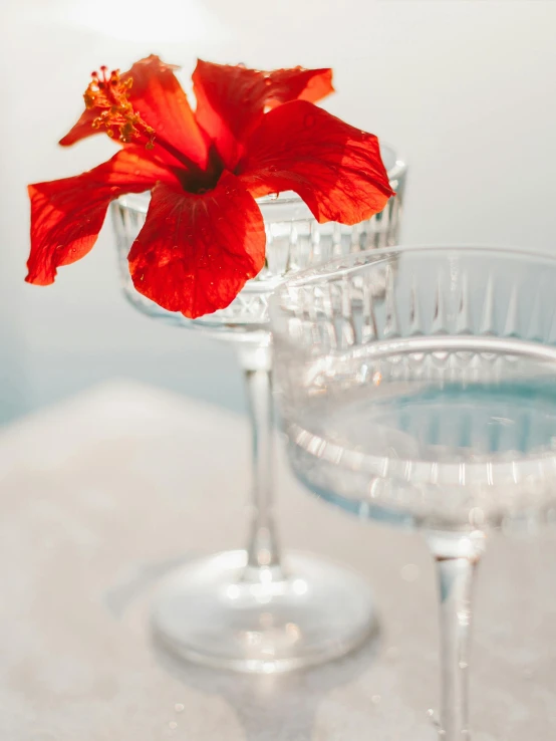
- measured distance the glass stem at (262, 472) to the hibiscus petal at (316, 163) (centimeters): 15.4
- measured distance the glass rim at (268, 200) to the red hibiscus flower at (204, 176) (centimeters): 2.1
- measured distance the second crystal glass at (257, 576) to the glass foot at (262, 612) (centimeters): 1.9
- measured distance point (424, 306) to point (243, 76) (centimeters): 8.8
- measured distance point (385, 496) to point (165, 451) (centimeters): 30.3
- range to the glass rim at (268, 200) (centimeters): 51.7
